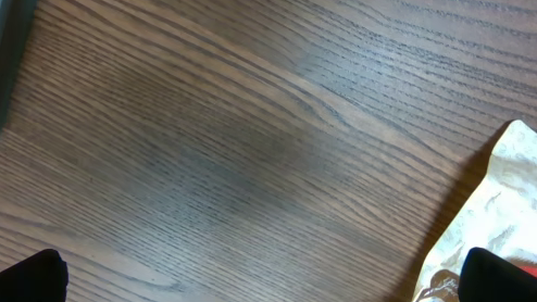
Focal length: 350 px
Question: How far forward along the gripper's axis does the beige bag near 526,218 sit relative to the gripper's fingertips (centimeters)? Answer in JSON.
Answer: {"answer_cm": 8.3}

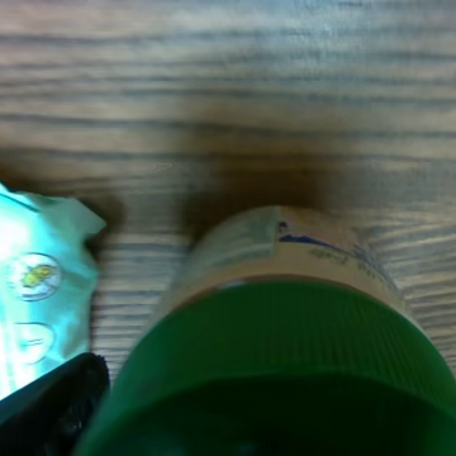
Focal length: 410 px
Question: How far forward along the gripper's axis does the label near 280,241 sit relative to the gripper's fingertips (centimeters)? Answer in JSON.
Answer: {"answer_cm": 1.1}

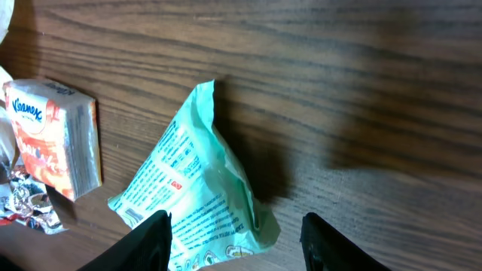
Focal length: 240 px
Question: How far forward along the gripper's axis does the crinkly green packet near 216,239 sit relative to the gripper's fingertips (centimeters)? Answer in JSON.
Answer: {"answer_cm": 0.9}

